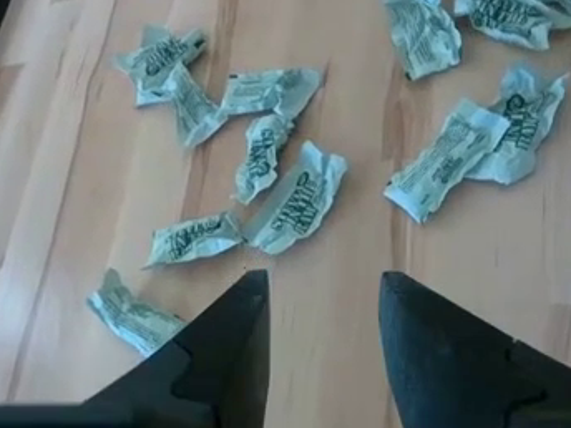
1. Which vertical edge of the picture, left or right, is nearest to the green-white paper packet at (473, 128)?
Options: left | right
right
2. If only the right half of the picture were blacked out, would the green-white paper packet at (473, 128) be mostly blacked out too?
Options: no | yes
yes
